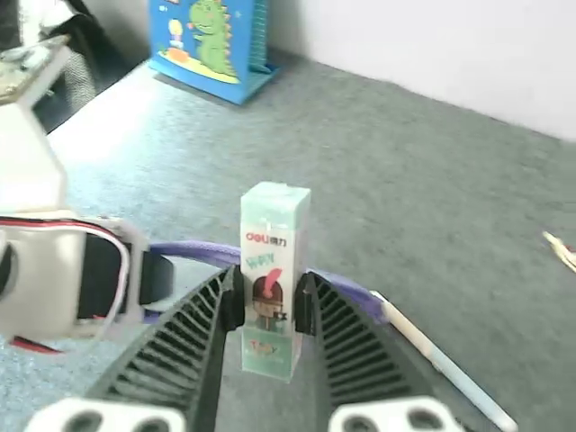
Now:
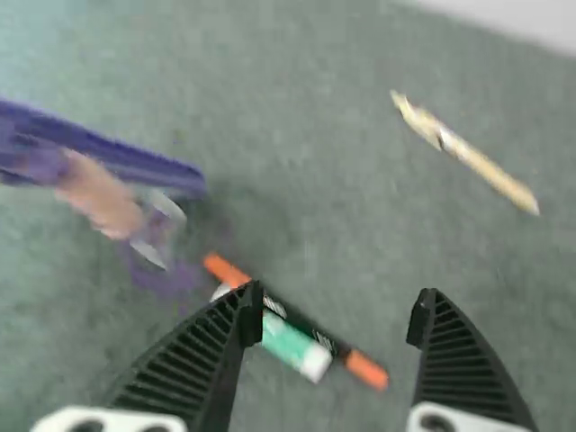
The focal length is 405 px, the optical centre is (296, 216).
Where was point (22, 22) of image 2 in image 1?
[241, 173]
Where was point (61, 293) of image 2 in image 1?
[257, 390]
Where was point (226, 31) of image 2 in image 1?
[392, 188]
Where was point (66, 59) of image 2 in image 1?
hidden
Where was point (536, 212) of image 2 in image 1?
out of view
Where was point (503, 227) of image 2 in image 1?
out of view
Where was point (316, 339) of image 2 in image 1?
out of view
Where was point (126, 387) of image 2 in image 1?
on the gripper
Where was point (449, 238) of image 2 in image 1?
out of view
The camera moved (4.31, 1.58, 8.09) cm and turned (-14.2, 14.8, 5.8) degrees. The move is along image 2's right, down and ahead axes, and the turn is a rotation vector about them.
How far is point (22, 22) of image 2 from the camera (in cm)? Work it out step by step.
In image 1: (241, 173)
Lens distortion: small
Corrected for the turn = (241, 173) rotated by (14.2, -14.8, -5.8) degrees = (110, 71)
Shift in x = 110 - 22 = 88 px
Pixels from centre = 110 - 296 = -186 px
Depth = (focal length * move right - pixels from centre * move ahead) / shift = (405 * 4.31 - (-186) * 8.09) / 88 = (1745.55 - (-1504.74)) / 88 = 3250.29 / 88 = 36.9 cm
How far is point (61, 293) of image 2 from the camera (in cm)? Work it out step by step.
In image 1: (257, 390)
Lens distortion: small
Corrected for the turn = (257, 390) rotated by (14.2, -14.8, -5.8) degrees = (166, 294)
Shift in x = 166 - 61 = 105 px
Pixels from centre = 166 - 296 = -130 px
Depth = (focal length * move right - pixels from centre * move ahead) / shift = (405 * 4.31 - (-130) * 8.09) / 105 = (1745.55 - (-1051.7)) / 105 = 2797.25 / 105 = 26.6 cm
